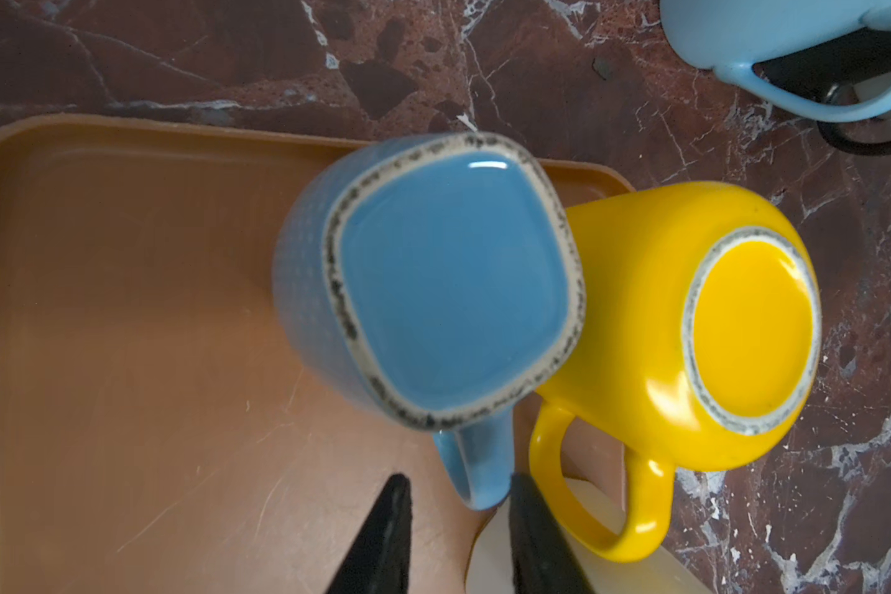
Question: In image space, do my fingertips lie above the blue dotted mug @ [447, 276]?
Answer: No.

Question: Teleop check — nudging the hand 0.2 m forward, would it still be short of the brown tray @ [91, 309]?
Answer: No.

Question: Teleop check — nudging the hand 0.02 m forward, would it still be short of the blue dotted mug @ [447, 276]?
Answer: No.

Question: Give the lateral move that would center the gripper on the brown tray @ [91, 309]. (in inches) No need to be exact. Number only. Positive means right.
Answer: -5

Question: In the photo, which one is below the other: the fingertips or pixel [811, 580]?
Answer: Pixel [811, 580].

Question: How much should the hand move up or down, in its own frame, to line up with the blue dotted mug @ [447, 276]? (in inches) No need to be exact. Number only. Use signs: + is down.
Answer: -2

